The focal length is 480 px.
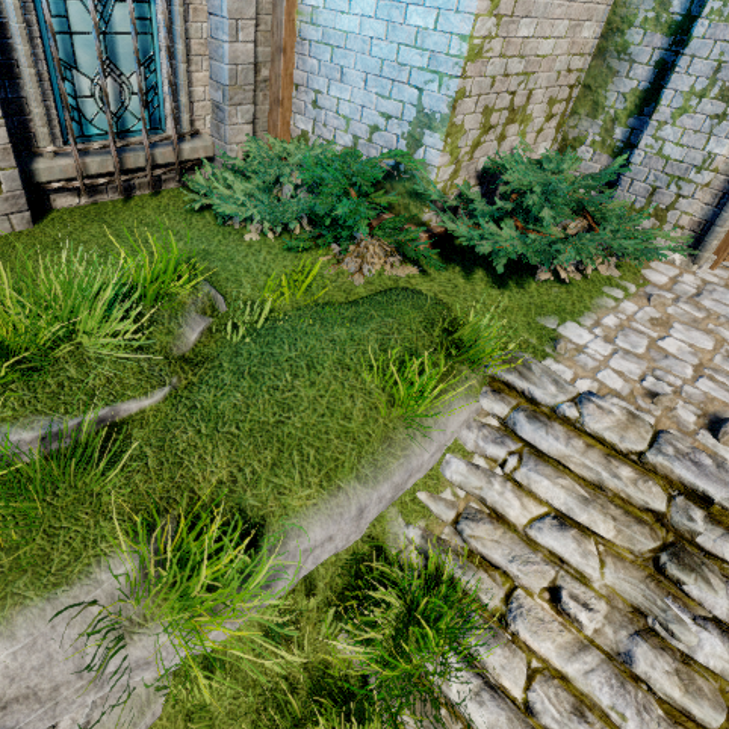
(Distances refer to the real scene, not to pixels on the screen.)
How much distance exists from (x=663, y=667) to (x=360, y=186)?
5227 mm

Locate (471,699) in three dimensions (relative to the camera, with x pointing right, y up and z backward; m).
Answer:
(0.77, -2.49, -3.93)

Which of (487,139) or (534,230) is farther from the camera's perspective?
(487,139)

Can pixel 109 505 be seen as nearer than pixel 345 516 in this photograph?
Yes

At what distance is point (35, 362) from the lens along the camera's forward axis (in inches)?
124

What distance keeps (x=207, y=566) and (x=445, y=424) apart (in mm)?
2401

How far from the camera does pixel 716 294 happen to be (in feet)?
20.9

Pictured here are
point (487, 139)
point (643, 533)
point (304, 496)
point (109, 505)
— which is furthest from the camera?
point (487, 139)

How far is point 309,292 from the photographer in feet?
17.7

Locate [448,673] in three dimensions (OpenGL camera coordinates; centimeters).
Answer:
(62, -238, -404)

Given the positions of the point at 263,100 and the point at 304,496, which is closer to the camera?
the point at 304,496

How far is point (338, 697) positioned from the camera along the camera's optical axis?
4222 mm

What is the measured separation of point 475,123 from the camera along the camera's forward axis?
5661 mm

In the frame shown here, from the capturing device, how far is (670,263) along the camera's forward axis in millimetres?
6866

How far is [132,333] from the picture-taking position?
383cm

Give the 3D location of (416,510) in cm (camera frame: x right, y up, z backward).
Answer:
(46, -135, -476)

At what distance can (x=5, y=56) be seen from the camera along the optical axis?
4.33 m

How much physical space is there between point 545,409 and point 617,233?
2179 millimetres

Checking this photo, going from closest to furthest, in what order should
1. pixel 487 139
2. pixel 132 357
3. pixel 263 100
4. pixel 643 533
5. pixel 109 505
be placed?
pixel 109 505, pixel 132 357, pixel 643 533, pixel 487 139, pixel 263 100

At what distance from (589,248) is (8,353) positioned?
17.4ft

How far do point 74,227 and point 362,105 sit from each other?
151 inches

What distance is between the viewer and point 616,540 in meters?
4.40

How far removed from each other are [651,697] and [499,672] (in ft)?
3.52
